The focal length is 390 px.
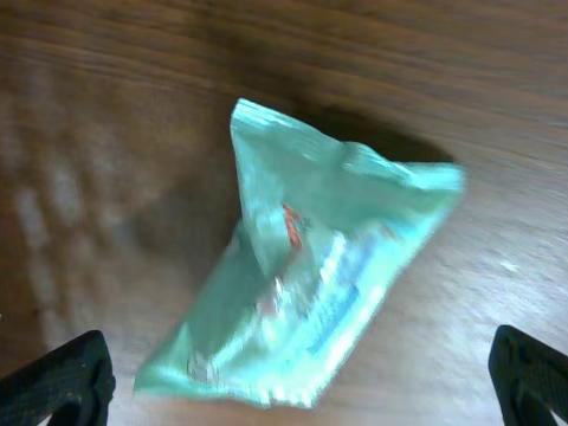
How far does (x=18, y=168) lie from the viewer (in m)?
0.164

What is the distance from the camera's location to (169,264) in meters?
0.178

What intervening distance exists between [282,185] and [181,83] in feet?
0.187

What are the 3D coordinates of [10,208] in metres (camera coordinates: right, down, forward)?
(-0.120, -0.002, 0.174)

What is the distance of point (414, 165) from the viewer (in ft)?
0.433

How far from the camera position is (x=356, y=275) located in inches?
4.77

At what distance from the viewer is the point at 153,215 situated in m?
0.167

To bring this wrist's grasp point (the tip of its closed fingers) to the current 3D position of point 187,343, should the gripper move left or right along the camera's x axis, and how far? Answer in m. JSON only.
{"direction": "left", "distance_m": 0.040}

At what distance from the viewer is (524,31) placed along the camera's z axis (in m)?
0.119

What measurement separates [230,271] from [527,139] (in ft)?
0.394

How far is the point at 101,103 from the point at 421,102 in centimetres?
11.8

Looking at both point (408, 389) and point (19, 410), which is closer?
point (19, 410)

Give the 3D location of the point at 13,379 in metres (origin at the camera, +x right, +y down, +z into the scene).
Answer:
(-0.048, 0.030, 0.071)

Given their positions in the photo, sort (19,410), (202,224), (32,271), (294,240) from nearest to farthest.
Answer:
1. (19,410)
2. (294,240)
3. (202,224)
4. (32,271)

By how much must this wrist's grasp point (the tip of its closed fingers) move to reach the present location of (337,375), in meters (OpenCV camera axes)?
(0.025, 0.051, 0.105)

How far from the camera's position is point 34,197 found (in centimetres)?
16.9

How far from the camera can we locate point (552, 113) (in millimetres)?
129

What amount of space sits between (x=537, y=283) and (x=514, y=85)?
0.088 metres

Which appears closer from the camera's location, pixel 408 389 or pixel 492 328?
pixel 492 328

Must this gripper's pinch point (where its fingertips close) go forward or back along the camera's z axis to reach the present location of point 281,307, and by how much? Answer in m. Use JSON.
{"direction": "forward", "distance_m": 0.031}

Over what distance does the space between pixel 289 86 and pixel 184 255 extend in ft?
0.288

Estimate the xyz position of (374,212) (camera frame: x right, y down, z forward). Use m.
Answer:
(0.029, 0.000, 0.123)

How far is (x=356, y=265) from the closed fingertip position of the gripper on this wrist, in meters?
0.036

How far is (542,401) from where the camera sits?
0.073m

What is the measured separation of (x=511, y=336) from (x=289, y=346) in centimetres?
7.0

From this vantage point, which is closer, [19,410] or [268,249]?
[19,410]

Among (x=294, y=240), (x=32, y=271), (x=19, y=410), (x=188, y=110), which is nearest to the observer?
(x=19, y=410)
